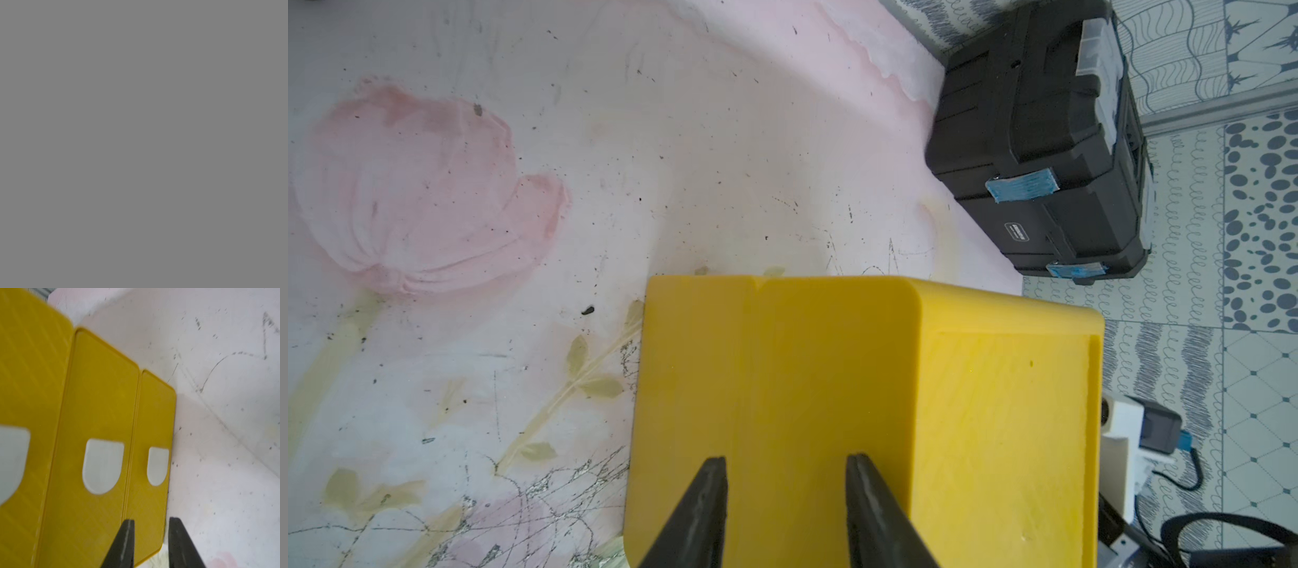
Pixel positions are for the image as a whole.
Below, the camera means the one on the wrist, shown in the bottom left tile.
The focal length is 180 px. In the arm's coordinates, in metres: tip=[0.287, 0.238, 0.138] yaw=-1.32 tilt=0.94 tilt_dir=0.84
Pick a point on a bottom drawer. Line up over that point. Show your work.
Bottom drawer: pixel (154, 412)
Spot straight below the gripper: (221, 504)
Offset right in the image ≈ -0.048 m
Offset up in the image ≈ 0.091 m
Image right, in the arm's axes = (cos(yaw), sin(yaw)) = (cos(-1.32), sin(-1.32)) = (0.248, -0.969)
Image up, in the arm's axes = (-sin(yaw), cos(yaw)) = (0.969, 0.248)
Move = offset right × image right + offset up × image up = -0.048 × (0.248, -0.969) + 0.091 × (0.969, 0.248) = (0.076, 0.069) m
Target = tip + move = (0.287, 0.238) + (0.076, 0.069) = (0.363, 0.307) m
Length of the move = √(0.076² + 0.069²) = 0.103 m
Already lined up (within 0.02 m)? 0.103 ≥ 0.02, so no
